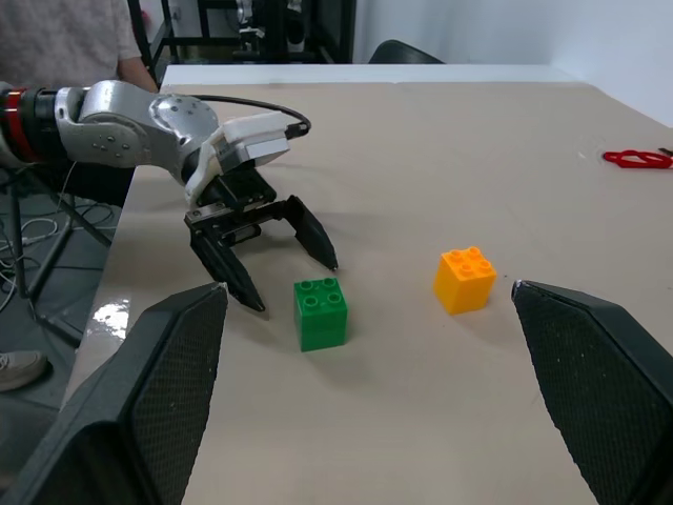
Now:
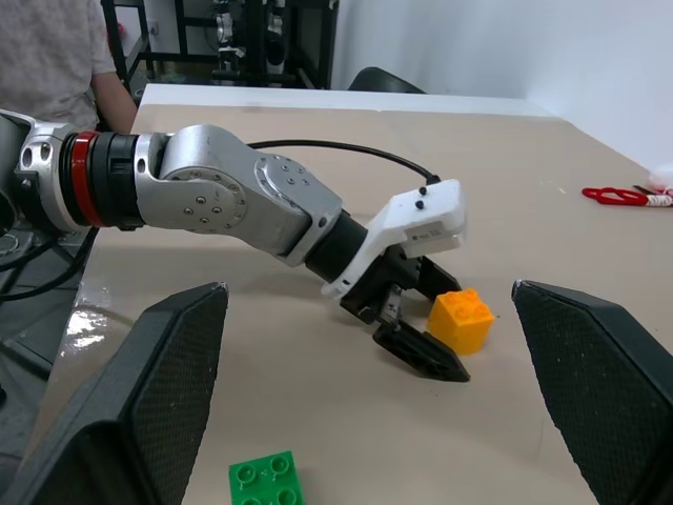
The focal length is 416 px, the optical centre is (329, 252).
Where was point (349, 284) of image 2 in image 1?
moved
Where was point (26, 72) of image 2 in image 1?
[57, 60]
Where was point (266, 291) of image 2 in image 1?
[279, 254]
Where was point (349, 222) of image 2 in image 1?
moved
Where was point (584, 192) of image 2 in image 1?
[604, 156]
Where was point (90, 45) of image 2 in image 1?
[115, 32]
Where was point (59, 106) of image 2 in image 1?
hidden
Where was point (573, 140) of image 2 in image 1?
[598, 105]
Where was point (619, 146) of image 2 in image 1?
[646, 108]
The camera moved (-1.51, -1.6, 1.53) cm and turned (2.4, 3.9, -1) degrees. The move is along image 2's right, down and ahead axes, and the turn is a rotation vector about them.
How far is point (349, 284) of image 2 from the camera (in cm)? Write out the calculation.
Match in image 1: it moved, so can't triangulate
Depth ≈ 27.8 cm
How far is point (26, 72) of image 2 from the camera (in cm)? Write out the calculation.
Match in image 1: (57, 60)
Lens distortion: small
Without the rotation = (57, 60) rotated by (-2.4, -3.9, 1) degrees = (24, 67)
Disparity in y = 67 - 72 = -5 px, too small to triangulate
Depth ≈ 84.4 cm
